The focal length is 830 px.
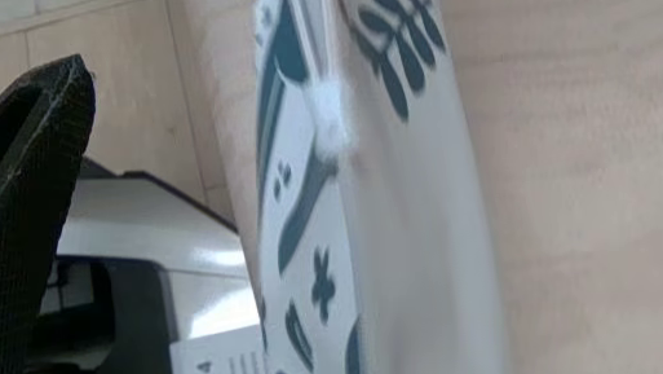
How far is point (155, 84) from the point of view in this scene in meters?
1.201

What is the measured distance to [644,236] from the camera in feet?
0.770

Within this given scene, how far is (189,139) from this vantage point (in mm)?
1167

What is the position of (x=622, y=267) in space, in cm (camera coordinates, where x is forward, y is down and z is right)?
(23.2, 2.2, 8.1)

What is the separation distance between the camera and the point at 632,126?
0.247m

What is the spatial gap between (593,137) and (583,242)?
33 mm

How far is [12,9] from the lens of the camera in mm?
1279

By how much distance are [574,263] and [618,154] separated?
3.7cm

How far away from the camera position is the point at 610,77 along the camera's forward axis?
0.253 m

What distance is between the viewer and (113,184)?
0.856 meters

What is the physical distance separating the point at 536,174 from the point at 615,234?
0.092ft

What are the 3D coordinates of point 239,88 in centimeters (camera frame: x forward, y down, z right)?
(26.8, -3.2, -3.0)

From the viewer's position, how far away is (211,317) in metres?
0.802

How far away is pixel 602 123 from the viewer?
0.248m

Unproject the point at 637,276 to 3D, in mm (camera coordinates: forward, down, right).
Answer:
(231, 24, 85)
